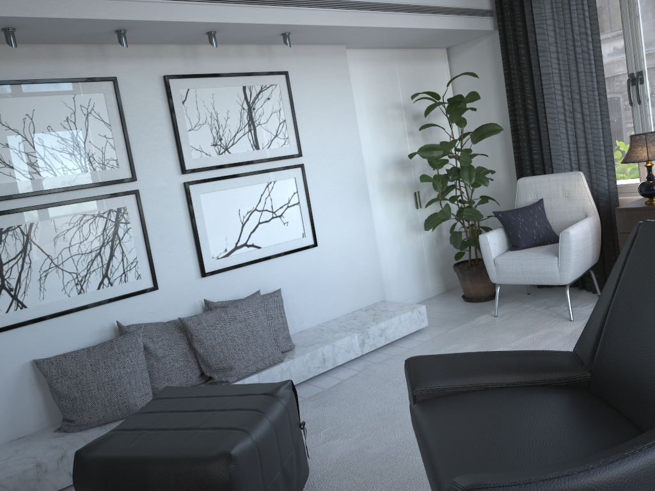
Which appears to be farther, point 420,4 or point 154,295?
point 420,4

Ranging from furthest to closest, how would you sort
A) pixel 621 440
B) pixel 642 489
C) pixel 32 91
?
1. pixel 32 91
2. pixel 621 440
3. pixel 642 489

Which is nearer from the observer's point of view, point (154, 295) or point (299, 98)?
point (154, 295)

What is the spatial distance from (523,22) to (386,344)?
237cm

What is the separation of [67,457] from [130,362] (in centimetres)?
46

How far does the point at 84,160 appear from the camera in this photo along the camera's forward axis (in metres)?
2.71

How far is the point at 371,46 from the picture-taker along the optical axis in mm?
3946

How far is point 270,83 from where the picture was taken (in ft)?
11.0

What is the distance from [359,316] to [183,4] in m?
2.06

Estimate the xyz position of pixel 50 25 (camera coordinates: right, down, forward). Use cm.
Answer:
(-117, -83, 239)

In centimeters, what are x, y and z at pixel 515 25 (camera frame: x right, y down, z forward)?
(129, -135, 388)

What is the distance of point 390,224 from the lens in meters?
4.10

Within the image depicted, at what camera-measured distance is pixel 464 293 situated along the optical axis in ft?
13.4

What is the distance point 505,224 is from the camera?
12.0ft

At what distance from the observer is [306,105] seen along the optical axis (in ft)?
11.6

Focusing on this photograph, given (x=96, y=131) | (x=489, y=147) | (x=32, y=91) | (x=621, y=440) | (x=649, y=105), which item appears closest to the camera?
(x=621, y=440)

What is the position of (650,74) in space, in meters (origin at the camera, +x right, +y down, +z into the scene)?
(1.96, -0.90, 3.44)

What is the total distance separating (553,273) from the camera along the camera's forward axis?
330 centimetres

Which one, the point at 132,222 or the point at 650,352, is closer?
the point at 650,352

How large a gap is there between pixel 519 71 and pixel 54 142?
118 inches

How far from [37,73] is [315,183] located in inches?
64.5

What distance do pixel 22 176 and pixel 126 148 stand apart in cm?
49

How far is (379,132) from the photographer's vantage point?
4.06 m
